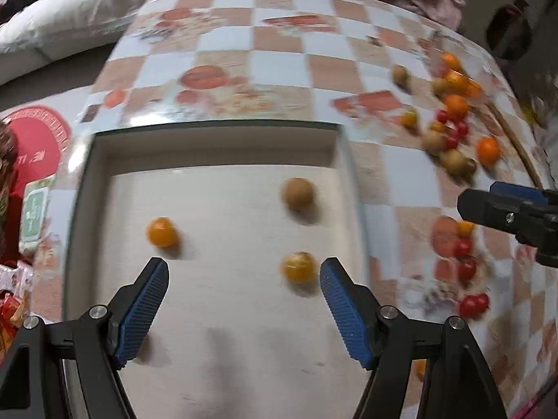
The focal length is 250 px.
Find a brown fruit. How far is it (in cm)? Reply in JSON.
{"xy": [297, 190], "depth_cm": 17.8}
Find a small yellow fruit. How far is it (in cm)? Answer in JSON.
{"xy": [297, 266], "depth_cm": 15.6}
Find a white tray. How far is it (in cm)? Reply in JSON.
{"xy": [242, 359], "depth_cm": 15.0}
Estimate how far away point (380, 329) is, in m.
0.066
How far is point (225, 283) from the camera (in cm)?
17.1
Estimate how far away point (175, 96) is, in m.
0.242
